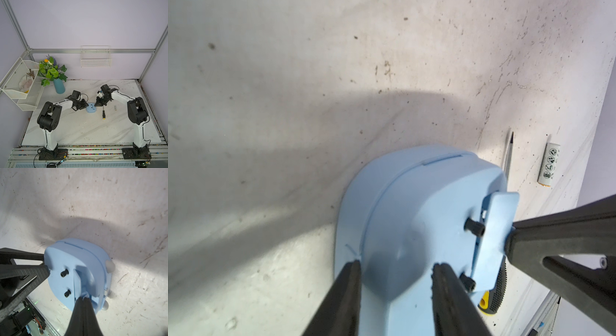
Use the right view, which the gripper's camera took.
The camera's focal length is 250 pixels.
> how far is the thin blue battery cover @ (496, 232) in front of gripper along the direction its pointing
Close to 3.2 centimetres.
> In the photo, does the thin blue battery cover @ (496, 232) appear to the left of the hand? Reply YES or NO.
NO
